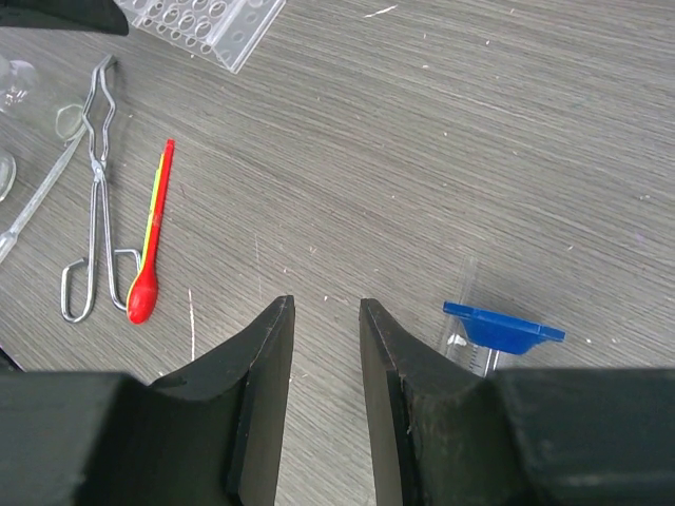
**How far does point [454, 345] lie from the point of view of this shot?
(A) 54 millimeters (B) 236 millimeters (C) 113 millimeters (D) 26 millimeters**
B

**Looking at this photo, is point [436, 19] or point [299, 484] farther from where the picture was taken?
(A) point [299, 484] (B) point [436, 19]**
B

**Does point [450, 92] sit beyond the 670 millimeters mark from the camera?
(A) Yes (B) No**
B

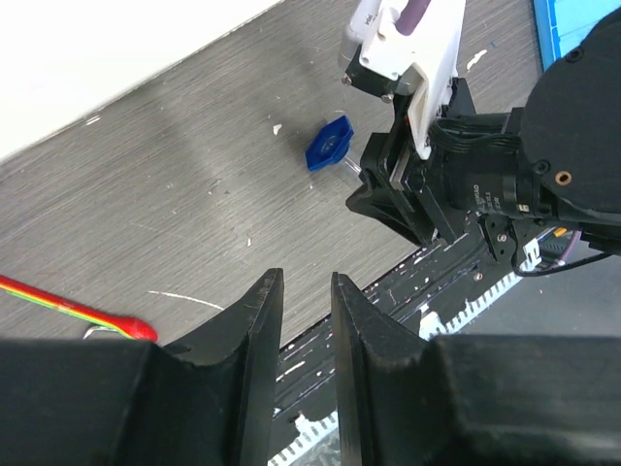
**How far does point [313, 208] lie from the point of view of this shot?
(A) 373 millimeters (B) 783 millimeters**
A

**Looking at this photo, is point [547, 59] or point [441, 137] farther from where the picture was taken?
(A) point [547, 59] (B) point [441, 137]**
A

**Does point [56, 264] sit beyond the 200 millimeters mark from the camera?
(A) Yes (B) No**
A

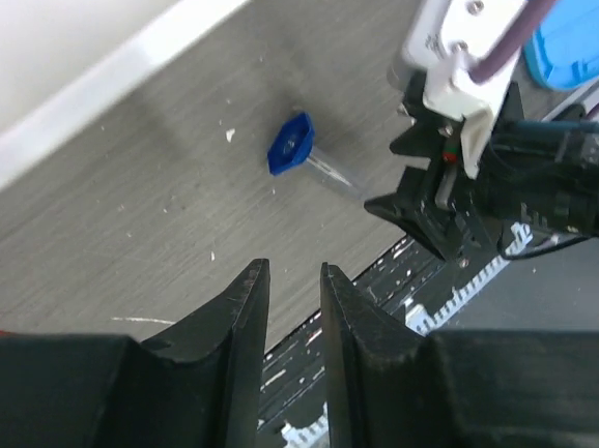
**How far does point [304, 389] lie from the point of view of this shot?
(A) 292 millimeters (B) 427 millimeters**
B

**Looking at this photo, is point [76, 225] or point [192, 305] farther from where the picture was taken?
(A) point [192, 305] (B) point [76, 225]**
A

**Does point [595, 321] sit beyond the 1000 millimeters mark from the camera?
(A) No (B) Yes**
A

